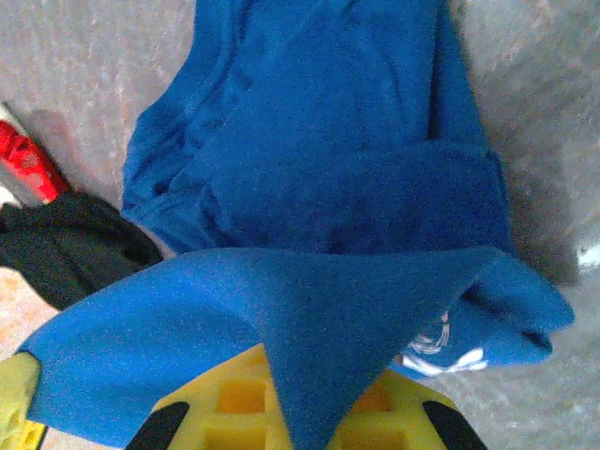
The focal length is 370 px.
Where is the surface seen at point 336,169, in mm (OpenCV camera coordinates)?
(16, -27, 188)

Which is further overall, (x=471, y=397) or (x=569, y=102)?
(x=471, y=397)

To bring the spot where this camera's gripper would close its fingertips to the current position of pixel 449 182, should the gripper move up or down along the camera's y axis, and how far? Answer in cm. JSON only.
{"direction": "up", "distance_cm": 5.2}

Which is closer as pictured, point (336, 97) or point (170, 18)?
point (336, 97)

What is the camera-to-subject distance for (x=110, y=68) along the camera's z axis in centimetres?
28.1

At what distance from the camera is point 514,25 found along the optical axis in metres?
0.12

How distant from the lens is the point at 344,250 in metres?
0.21

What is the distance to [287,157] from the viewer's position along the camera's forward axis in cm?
20.6

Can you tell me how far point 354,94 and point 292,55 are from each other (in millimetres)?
36

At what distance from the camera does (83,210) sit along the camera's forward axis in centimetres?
42.1

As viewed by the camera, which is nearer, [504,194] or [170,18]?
[504,194]

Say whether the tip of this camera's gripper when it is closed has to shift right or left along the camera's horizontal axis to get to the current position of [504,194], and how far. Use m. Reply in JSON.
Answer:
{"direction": "right", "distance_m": 0.080}

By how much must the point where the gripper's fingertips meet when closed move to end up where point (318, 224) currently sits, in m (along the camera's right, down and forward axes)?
(0.008, -0.034, 0.119)

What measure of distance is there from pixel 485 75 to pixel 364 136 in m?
0.06

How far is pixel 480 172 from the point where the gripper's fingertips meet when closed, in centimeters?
10.2

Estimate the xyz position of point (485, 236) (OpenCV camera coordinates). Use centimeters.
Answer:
(7.8, 0.6, 15.7)

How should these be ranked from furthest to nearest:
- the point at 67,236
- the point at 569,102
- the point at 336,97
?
the point at 67,236, the point at 336,97, the point at 569,102

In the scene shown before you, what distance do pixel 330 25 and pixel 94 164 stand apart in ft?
1.09

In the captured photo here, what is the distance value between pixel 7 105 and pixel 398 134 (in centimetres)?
51.9

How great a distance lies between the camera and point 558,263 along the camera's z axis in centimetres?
15.3

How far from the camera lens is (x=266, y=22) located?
0.17m

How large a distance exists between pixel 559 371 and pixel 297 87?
0.19 m

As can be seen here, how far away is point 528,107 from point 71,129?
1.348ft

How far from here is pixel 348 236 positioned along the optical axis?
0.20 metres

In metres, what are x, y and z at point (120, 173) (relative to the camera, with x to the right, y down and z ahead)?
(-0.181, -0.047, 0.359)

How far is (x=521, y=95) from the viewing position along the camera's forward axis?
0.13 metres

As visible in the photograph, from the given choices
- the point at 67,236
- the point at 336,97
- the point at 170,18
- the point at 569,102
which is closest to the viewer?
the point at 569,102
